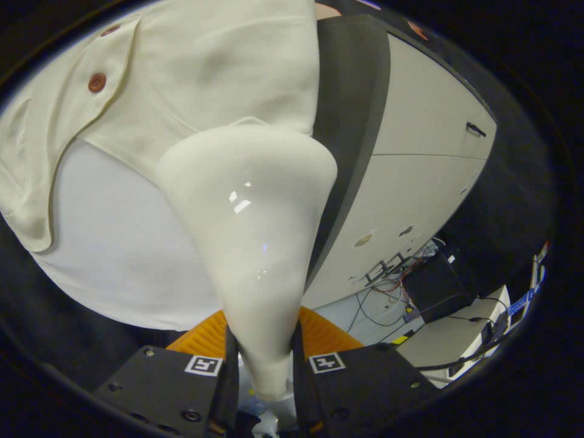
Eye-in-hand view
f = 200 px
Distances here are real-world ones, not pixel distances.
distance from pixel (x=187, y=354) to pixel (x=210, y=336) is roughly 29 millimetres
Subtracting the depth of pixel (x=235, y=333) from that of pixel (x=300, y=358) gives -22 millimetres.
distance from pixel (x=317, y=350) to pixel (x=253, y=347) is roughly 36 millimetres
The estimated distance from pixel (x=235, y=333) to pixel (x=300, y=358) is 44 millimetres.
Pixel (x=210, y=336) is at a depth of 88 millimetres.
